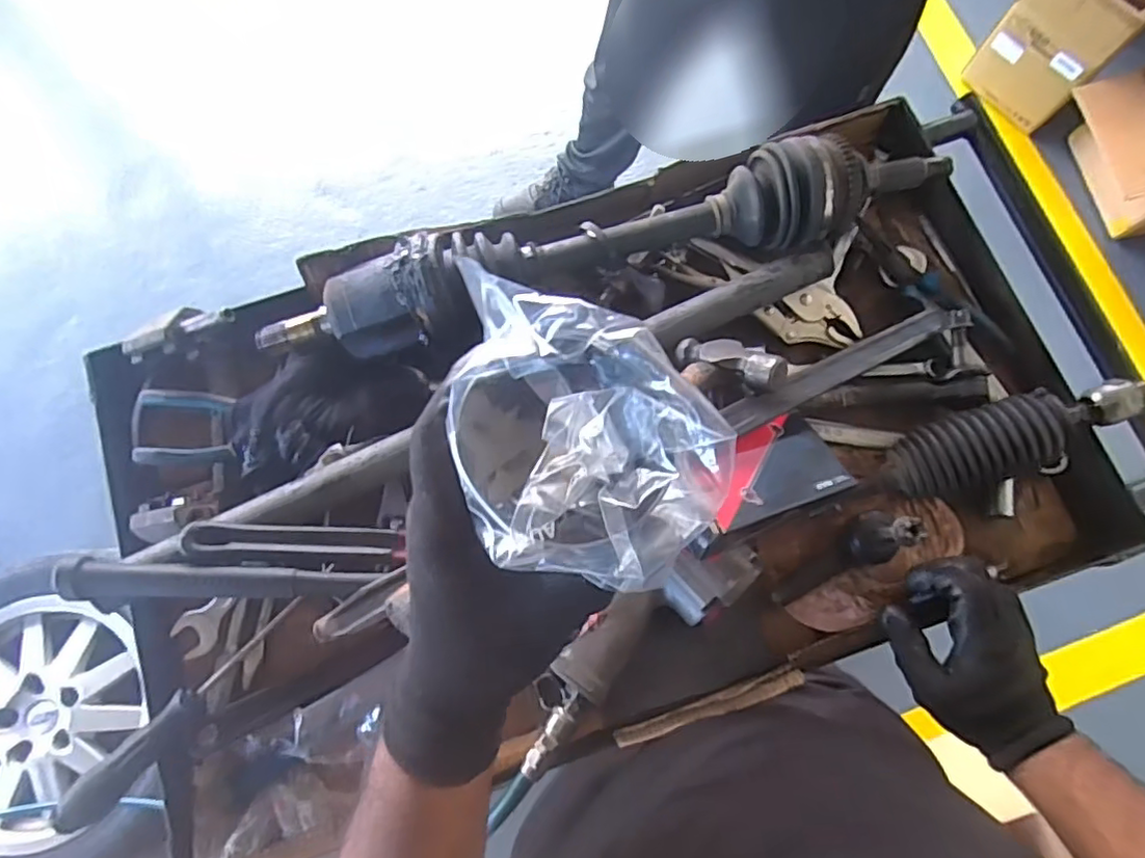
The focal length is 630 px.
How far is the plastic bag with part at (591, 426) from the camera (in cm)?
24.4
